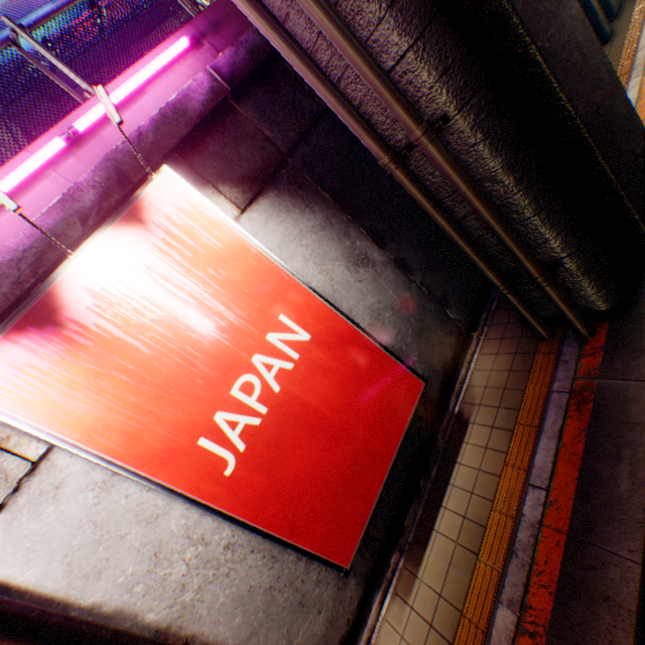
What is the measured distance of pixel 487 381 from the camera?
18.5 ft

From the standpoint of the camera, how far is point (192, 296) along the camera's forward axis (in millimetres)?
3414

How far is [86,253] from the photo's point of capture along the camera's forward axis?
118 inches

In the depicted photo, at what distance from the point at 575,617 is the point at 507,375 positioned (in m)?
3.06

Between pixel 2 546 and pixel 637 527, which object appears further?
pixel 637 527

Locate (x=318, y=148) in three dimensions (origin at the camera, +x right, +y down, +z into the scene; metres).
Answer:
(-0.06, -2.80, 5.19)

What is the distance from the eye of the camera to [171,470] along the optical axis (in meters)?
3.15

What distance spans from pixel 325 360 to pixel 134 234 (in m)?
2.50

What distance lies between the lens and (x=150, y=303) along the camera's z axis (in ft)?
10.6

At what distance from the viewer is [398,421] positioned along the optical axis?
179 inches

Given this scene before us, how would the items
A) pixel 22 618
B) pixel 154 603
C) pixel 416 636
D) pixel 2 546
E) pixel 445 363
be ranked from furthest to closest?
pixel 445 363 > pixel 416 636 > pixel 154 603 > pixel 2 546 > pixel 22 618

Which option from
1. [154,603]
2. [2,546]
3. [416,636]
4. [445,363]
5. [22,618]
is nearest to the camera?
[22,618]

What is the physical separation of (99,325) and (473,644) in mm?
5289

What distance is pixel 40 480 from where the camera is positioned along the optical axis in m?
3.19

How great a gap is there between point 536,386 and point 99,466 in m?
5.84

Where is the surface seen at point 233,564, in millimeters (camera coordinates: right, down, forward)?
(-1090, 2962, 3941)

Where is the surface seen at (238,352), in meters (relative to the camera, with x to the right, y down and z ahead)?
(-0.93, 0.33, 3.58)

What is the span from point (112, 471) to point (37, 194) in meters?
3.23

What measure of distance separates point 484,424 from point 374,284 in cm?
288

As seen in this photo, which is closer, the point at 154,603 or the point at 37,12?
the point at 154,603

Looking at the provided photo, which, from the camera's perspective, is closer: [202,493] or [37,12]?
[202,493]

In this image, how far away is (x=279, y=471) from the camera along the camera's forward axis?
366 centimetres

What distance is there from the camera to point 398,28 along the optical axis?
313 cm
